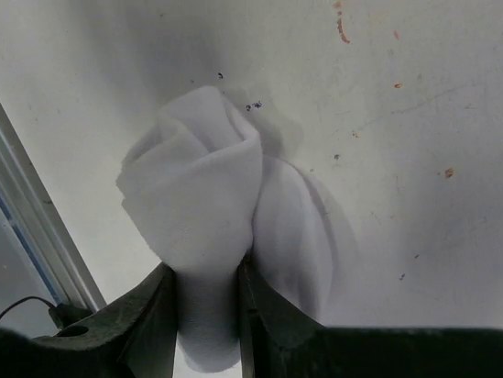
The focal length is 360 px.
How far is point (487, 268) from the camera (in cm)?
10.4
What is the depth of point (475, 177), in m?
0.096
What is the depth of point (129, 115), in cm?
16.2
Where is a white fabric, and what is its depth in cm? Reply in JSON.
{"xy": [209, 199], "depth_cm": 11.2}
